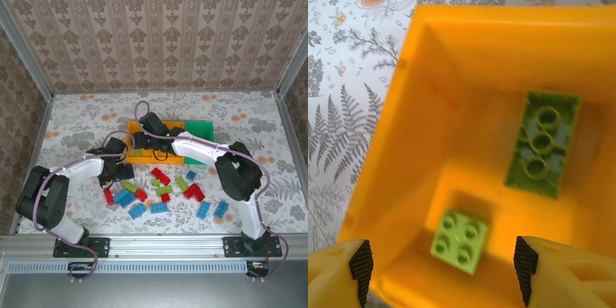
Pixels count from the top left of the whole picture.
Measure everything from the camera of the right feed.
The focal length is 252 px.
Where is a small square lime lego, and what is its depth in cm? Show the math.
Location: (459, 240)
Opposite edges: (451, 264), (468, 216)
Span in the image = √((468 − 451)² + (264 − 216)²) = 51 px
Physical span ≈ 3.3 cm
Depth = focal length × physical span / span in the image = 252 × 3.3 / 51 = 16.3 cm
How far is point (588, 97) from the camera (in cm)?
15.6
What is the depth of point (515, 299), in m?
0.158
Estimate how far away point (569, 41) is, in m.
0.118
